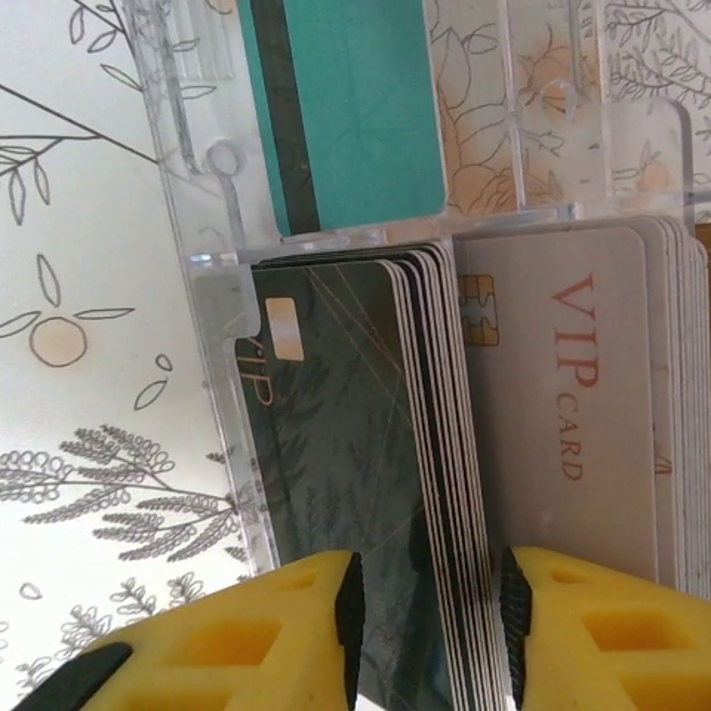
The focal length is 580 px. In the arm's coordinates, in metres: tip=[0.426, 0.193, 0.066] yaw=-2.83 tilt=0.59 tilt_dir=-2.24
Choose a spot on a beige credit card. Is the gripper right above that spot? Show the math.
Beige credit card: pixel (556, 314)
Going straight down, the gripper lands at: (433, 575)
Offset right in the image ≈ 0.011 m
Offset up in the image ≈ 0.042 m
Image right, in the arm's axes = (cos(yaw), sin(yaw)) = (cos(-2.83), sin(-2.83)) = (-0.952, -0.307)
Image up, in the arm's axes = (-sin(yaw), cos(yaw)) = (0.307, -0.952)
Move = offset right * image right + offset up * image up = 0.011 * (-0.952, -0.307) + 0.042 * (0.307, -0.952) = (0.002, -0.043) m
New position = tip + move = (0.426, 0.193) + (0.002, -0.043) = (0.428, 0.150) m
Length of the move = sqrt(0.002^2 + (-0.043)^2) = 0.043 m
Lined up (within 0.02 m)? 0.043 >= 0.02, so no
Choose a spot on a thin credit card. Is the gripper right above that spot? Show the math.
Thin credit card: pixel (341, 70)
Going straight down, the gripper lands at: (433, 575)
Offset right in the image ≈ 0.006 m, after correcting for the viewing angle (in raw pixels, the point is left of the landing spot)
Offset up in the image ≈ 0.093 m
Image right, in the arm's axes = (cos(yaw), sin(yaw)) = (cos(-2.83), sin(-2.83)) = (-0.952, -0.307)
Image up, in the arm's axes = (-sin(yaw), cos(yaw)) = (0.307, -0.952)
Move = offset right * image right + offset up * image up = 0.006 * (-0.952, -0.307) + 0.093 * (0.307, -0.952) = (0.023, -0.090) m
New position = tip + move = (0.426, 0.193) + (0.023, -0.090) = (0.449, 0.103) m
Length of the move = sqrt(0.023^2 + (-0.090)^2) = 0.093 m
Lined up (within 0.02 m)? 0.093 >= 0.02, so no
